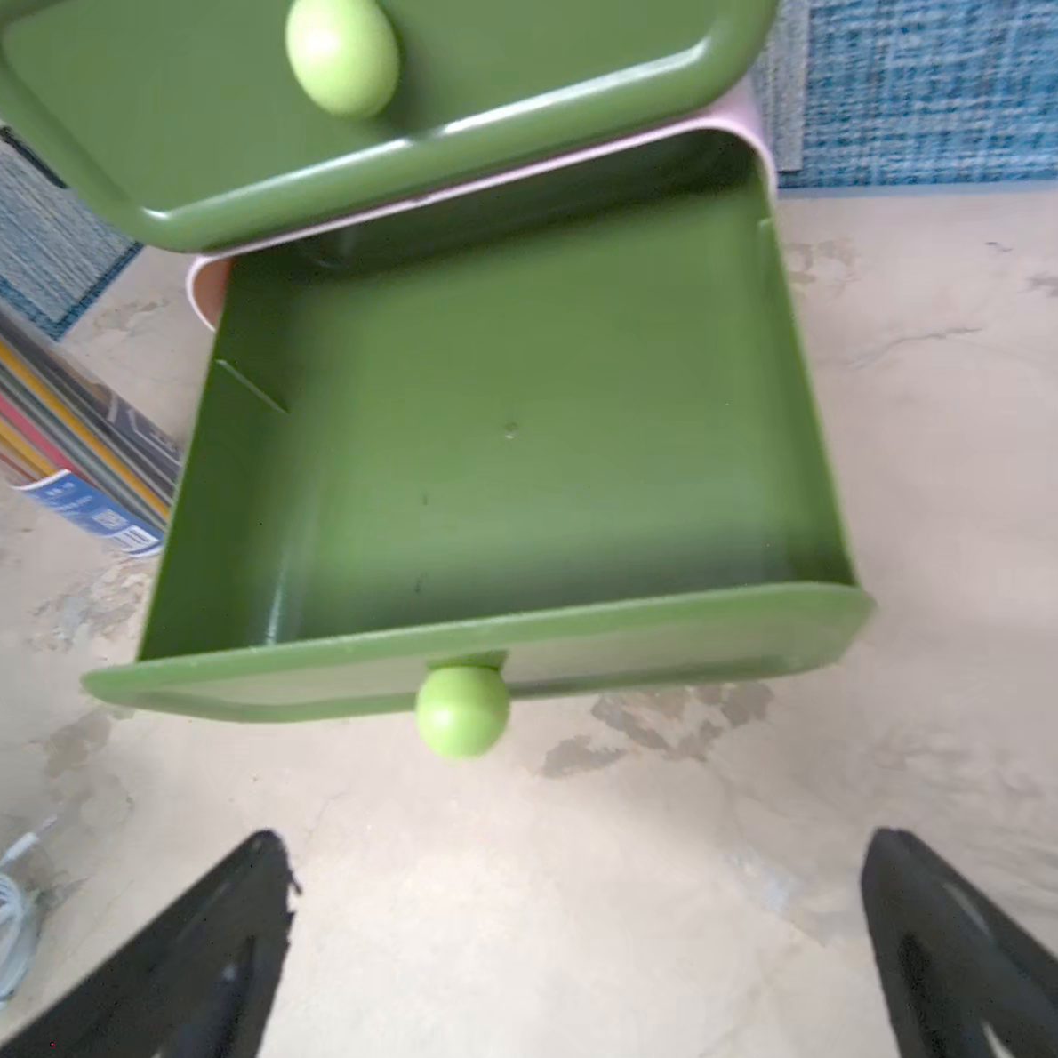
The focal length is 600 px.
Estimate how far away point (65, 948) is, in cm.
25.6
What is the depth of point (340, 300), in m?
0.26
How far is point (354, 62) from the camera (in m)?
0.14
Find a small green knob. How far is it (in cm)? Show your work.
Position in the image: (462, 694)
Endpoints: (416, 712), (508, 712)
Span in the image = 508 − 416 = 92 px
True span ≈ 2.3 cm
Distance from the camera = focal length × true span ÷ span in the image = 600 × 2.3 ÷ 92 = 15.0 cm
